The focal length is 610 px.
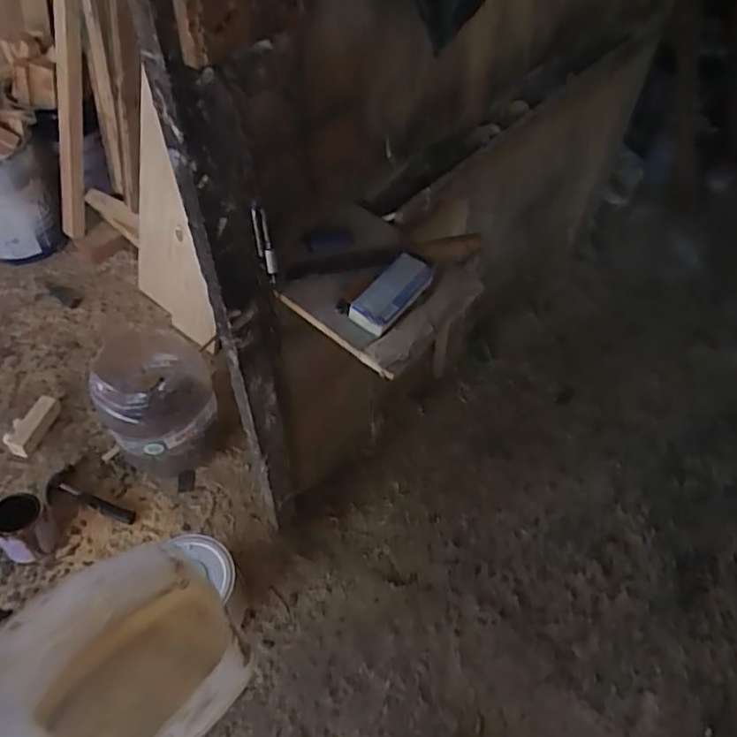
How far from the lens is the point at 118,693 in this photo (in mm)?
415

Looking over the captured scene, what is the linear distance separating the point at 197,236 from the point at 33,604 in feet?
1.697

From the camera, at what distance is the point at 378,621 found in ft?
4.341

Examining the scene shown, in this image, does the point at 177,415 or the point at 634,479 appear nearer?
the point at 177,415

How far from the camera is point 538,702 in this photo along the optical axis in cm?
124.8

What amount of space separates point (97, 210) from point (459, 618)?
1557 mm

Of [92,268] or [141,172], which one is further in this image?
[92,268]

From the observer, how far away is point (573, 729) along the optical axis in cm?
121.8

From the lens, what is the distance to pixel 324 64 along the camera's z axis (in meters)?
0.795

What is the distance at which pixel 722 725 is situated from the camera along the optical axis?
133.2cm

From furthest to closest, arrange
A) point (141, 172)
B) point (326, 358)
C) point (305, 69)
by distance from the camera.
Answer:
point (141, 172)
point (326, 358)
point (305, 69)

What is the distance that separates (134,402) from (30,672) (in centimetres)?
95.8

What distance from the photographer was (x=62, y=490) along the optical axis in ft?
4.760

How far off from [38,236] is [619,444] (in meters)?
1.825

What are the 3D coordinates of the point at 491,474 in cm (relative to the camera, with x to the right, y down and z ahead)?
(33.2, 28.7, 163.9)

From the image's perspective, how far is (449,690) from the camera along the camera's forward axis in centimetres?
124.7

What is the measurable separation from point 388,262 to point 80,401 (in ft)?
3.443

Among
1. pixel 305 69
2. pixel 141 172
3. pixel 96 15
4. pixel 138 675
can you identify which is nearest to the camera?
pixel 138 675

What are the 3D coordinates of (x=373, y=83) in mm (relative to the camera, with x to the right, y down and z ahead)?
(7, -431, 919)

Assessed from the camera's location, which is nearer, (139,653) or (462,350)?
(139,653)

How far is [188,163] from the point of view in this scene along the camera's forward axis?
2.107ft

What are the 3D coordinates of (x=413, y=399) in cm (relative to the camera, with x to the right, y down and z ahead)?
(12.9, 9.0, 175.3)

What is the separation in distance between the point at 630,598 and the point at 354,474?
69.7cm
